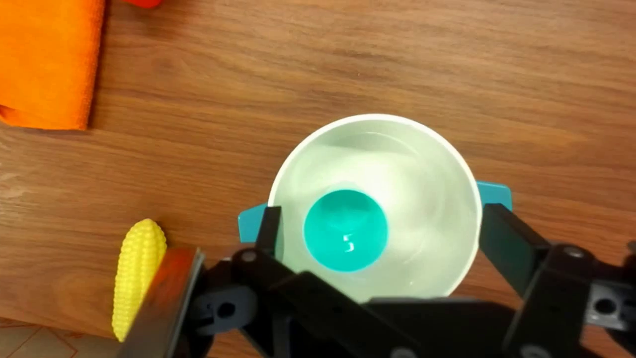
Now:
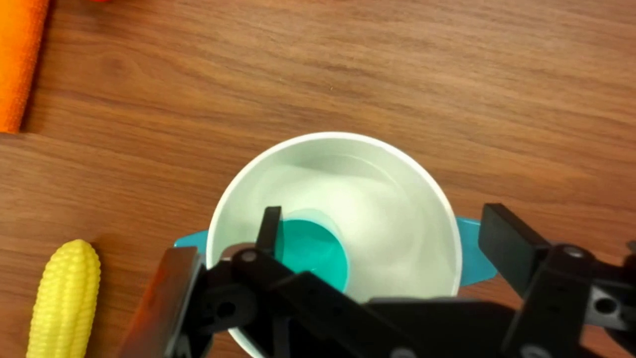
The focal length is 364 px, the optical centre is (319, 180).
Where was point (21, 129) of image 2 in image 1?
[88, 126]
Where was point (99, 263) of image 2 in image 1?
[165, 239]
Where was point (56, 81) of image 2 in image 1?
[115, 81]
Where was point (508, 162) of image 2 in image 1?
[518, 131]
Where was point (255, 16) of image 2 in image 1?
[287, 13]
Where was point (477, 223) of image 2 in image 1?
[494, 184]
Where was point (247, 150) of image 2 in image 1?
[286, 133]
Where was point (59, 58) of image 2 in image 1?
[116, 61]
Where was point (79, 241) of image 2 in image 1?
[148, 220]
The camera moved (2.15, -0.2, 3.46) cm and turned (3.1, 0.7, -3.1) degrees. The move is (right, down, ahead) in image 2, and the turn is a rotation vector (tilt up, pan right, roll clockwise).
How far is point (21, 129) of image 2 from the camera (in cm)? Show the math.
Same point in image 1: (88, 126)
Lens distortion: small
Without the rotation = (88, 126) rotated by (-3.1, -0.7, 3.1) degrees = (86, 133)
Parallax in x = 86 - 21 = 65 px
Pixels from centre = 86 - 319 = -233 px
Depth = (focal length · move right - pixels from centre · move ahead) / parallax = (364 · 2.15 - (-233) · 3.46) / 65 = (782.6 - (-806.18)) / 65 = 1588.78 / 65 = 24.4 cm
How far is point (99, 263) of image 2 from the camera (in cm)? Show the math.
Same point in image 1: (165, 239)
Lens distortion: small
Without the rotation = (165, 239) rotated by (-3.1, -0.7, 3.1) degrees = (155, 251)
Parallax in x = 155 - 99 = 56 px
Pixels from centre = 155 - 319 = -164 px
Depth = (focal length · move right - pixels from centre · move ahead) / parallax = (364 · 2.15 - (-164) · 3.46) / 56 = (782.6 - (-567.44)) / 56 = 1350.04 / 56 = 24.1 cm
